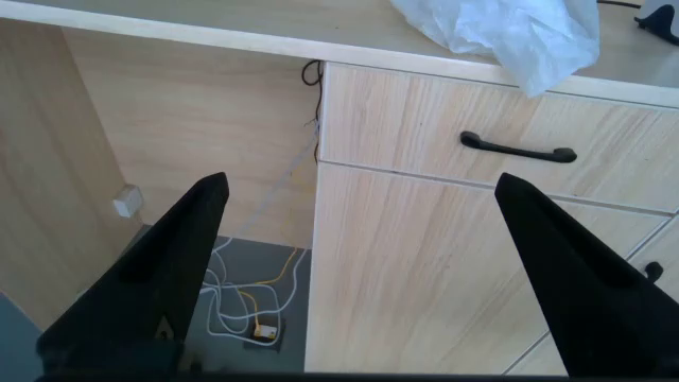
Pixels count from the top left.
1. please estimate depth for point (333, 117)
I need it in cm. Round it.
39
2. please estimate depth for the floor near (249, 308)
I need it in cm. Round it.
114
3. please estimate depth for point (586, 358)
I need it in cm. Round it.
8
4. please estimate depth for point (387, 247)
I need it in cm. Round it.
53
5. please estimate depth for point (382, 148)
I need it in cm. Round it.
41
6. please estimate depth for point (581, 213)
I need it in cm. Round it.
44
